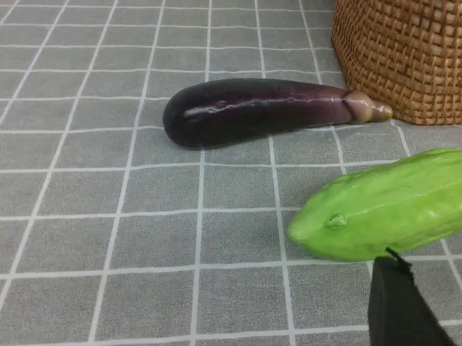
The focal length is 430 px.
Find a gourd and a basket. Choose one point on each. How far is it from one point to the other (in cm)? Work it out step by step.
Gourd: pixel (389, 206), depth ≈ 22.0 cm
Basket: pixel (457, 57), depth ≈ 30.1 cm
Gap across the image ≈ 11.9 cm
Depth gap = 30.1 - 22.0 = 8.1 cm
Distance = √(gap across the image² + depth gap²) = √(11.9² + 8.1²) = 14.4 cm
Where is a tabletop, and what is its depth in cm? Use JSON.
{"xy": [106, 192], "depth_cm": 27.1}
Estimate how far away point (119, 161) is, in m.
0.291
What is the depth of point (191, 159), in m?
0.296
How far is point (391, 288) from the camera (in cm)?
9.4
